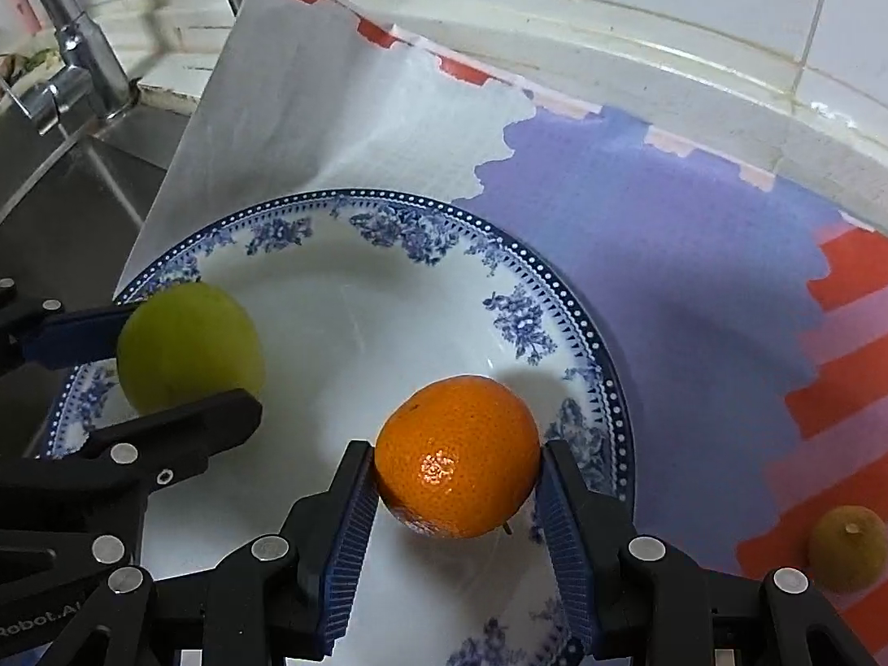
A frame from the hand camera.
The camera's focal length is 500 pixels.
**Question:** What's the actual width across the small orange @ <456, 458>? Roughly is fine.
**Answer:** Approximately 36 millimetres.

